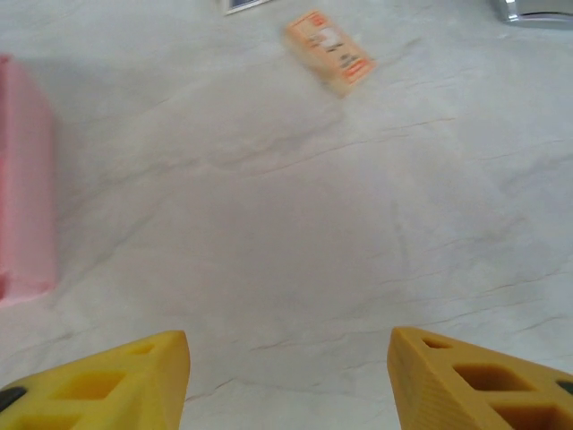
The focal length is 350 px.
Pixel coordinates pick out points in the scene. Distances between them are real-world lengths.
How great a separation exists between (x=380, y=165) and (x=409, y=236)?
0.161ft

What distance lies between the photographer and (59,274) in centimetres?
17.6

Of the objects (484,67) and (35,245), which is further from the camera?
(484,67)

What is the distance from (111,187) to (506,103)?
27.9 centimetres

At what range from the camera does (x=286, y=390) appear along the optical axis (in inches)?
6.97

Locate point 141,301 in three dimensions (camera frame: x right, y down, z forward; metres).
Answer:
(-0.072, 0.043, 0.179)

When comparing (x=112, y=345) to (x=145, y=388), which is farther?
(x=112, y=345)

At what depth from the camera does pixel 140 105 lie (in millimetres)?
212

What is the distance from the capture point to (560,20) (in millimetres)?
289

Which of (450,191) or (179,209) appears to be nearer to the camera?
(179,209)

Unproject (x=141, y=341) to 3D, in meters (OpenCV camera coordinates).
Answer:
(-0.034, 0.030, 0.084)

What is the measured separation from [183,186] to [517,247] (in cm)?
21.2

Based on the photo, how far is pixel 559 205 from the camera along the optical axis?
24.0cm

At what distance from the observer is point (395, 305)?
20.0cm

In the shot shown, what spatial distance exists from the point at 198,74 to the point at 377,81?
12.3cm

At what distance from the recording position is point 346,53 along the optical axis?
0.759ft

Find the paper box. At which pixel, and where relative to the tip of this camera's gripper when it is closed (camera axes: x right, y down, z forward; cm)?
[22, 179], offset (-11.8, -5.2, 6.4)

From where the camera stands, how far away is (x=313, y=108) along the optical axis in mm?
231
